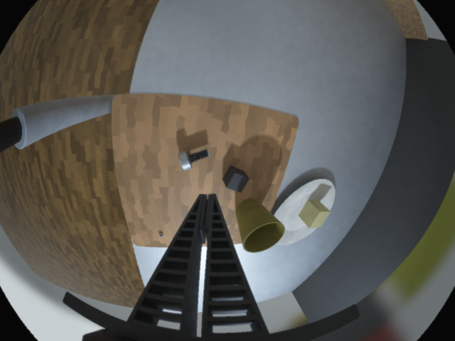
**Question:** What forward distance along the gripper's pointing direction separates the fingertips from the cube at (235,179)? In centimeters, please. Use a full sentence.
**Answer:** The cube at (235,179) lies ahead of the gripper tips, along the gripper axis, by 14.7 cm.

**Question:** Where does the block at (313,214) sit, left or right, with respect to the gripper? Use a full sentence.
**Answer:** Relative to the gripper, the block at (313,214) is on the right.

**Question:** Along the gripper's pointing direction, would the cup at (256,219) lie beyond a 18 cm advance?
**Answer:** no

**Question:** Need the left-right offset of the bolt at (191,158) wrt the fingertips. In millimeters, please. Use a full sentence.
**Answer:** Measured left/right from the fingertips, the bolt at (191,158) sits 39 mm to the left.

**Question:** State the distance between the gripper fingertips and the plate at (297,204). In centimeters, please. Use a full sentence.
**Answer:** From the fingertips, the distance to the plate at (297,204) comes to 35.0 cm.

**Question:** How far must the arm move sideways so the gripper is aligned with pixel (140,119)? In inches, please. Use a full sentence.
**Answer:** The arm's lateral step to align the jaws with pixel (140,119) is 4.6 in to the left.

